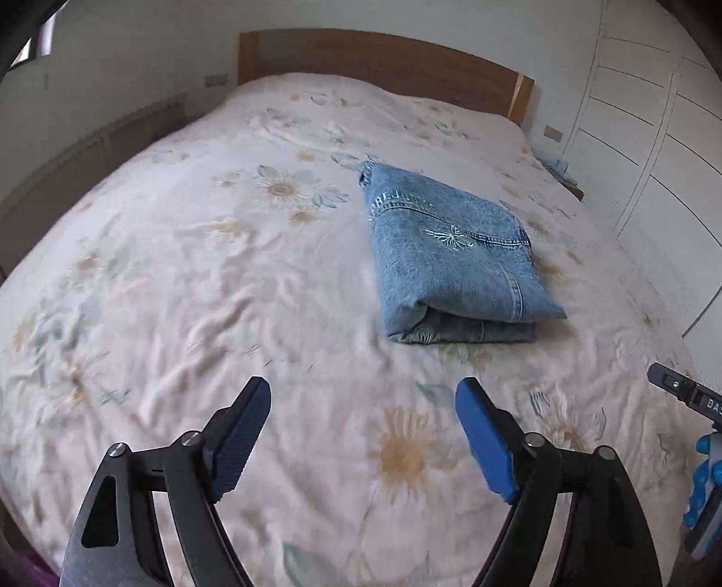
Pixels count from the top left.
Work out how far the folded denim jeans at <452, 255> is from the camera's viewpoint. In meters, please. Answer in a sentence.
From where the picture was taken, the folded denim jeans at <452, 255> is about 0.318 m away.
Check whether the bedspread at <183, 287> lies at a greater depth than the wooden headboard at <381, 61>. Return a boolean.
false
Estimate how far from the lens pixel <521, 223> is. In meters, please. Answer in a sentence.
Looking through the camera, pixel <521, 223> is about 0.575 m away.
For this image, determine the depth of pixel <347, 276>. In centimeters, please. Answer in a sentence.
The depth of pixel <347, 276> is 36.7 cm.
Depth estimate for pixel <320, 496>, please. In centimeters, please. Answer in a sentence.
Pixel <320, 496> is at a depth of 18.8 cm.
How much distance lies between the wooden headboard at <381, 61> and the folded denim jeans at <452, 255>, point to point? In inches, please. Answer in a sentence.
In the real scene, the wooden headboard at <381, 61> and the folded denim jeans at <452, 255> are separated by 63.7 in, point to point.
